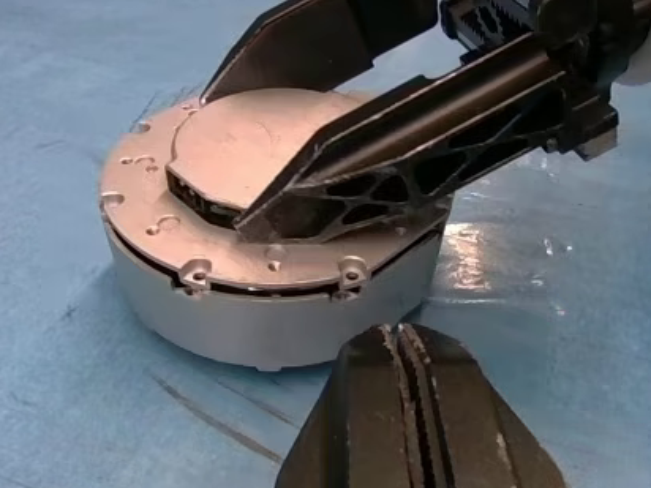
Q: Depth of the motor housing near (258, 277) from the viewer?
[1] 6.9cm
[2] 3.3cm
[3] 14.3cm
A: 3
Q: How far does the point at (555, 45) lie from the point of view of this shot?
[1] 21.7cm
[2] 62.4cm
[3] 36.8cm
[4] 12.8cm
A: 4
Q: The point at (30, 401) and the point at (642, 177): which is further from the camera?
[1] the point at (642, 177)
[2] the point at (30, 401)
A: 1
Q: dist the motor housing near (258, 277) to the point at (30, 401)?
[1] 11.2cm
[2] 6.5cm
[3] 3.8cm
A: 2
